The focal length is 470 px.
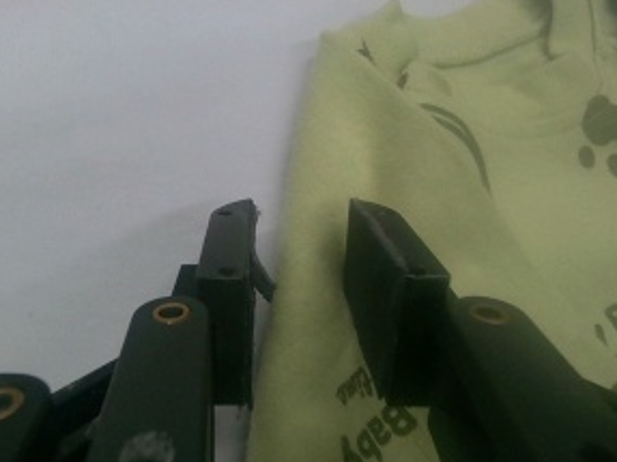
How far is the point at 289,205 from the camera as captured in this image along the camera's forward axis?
10.0cm

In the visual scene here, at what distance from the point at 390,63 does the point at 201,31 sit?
60 millimetres

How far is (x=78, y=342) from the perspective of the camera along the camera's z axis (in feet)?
0.304

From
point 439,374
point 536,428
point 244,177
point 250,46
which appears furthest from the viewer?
point 250,46

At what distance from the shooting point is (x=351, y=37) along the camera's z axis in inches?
5.29

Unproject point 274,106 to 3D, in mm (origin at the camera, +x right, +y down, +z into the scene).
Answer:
(-10, -36, 136)

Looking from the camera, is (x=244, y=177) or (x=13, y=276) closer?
(x=13, y=276)

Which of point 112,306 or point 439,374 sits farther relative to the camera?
point 112,306

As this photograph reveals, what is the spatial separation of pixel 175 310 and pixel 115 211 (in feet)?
0.172

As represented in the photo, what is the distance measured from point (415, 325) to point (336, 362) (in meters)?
0.018

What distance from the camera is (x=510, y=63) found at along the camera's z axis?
0.157 m

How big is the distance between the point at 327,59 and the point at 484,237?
6.0cm

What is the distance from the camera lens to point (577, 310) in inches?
4.25

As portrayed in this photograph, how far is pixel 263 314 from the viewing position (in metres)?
0.093

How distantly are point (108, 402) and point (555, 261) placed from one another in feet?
0.334

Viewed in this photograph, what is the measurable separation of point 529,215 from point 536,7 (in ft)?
0.311

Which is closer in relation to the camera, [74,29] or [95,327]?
[95,327]

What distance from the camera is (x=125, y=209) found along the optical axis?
110 mm

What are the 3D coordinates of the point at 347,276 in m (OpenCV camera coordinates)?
(0.007, 0.009, 0.093)

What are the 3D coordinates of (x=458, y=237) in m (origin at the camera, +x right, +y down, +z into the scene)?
(0.031, 0.001, 0.102)

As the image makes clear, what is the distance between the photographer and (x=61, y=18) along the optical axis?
5.31 inches

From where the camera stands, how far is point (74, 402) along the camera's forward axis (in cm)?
5.9

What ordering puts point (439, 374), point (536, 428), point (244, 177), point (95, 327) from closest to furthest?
point (536, 428)
point (439, 374)
point (95, 327)
point (244, 177)
